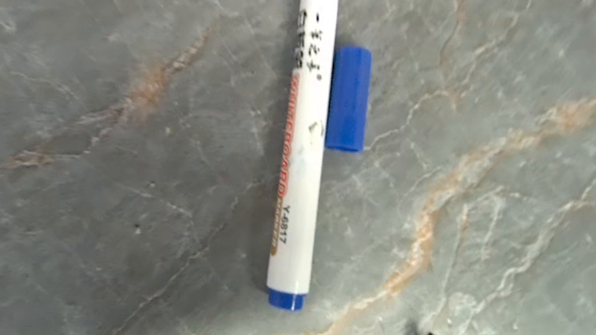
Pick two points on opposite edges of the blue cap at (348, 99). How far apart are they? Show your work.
Physical size ≈ 3.5 cm
Endpoints: (343, 151), (355, 46)
Apparent size = √((355 - 343)² + (151 - 46)²) = 106 px
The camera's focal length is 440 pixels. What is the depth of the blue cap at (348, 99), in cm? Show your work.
Distance from the camera = focal length × physical size / apparent size = 440 × 3.5 / 106 = 14.5 cm
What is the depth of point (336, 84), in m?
0.155
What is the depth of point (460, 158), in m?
0.166
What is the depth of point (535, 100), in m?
0.171
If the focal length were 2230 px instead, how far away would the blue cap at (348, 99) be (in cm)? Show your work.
Distance from the camera = focal length × physical size / apparent size = 2230 × 3.5 / 106 = 73.6 cm
